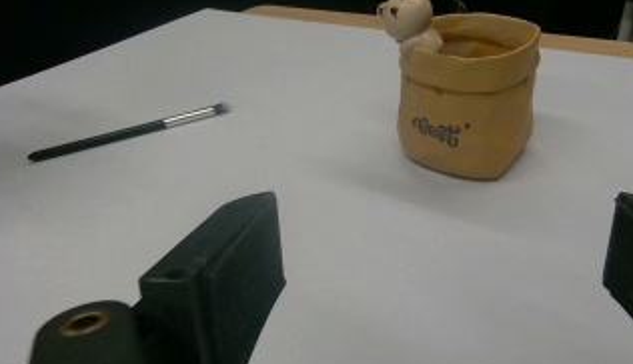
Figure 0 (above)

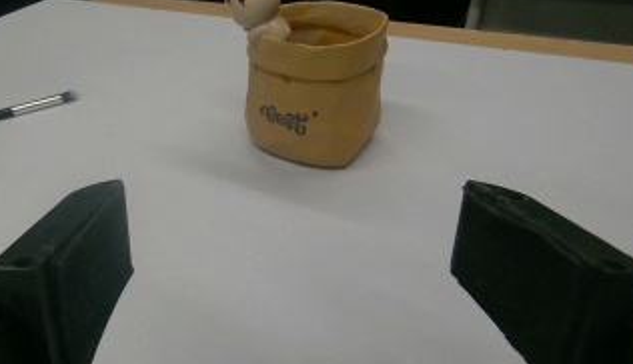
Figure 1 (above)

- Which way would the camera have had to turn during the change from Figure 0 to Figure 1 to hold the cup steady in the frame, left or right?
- Left.
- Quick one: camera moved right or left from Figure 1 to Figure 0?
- Left.
